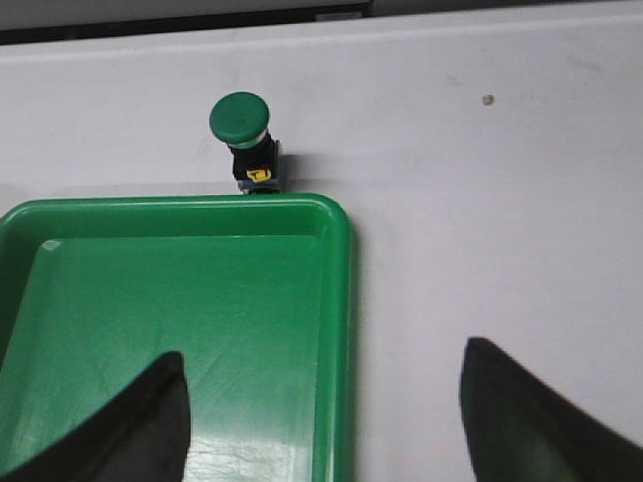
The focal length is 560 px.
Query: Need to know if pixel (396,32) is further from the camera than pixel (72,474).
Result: yes
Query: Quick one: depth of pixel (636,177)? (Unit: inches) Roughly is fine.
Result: around 15 inches
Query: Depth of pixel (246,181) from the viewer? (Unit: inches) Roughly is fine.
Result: around 15 inches
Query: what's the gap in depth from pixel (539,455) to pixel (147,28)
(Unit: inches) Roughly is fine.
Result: around 17 inches
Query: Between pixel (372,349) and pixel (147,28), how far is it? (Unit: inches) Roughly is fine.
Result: around 14 inches
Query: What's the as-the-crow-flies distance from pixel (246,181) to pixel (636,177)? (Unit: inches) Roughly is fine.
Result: around 10 inches
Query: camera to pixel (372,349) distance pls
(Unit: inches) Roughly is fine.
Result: around 14 inches
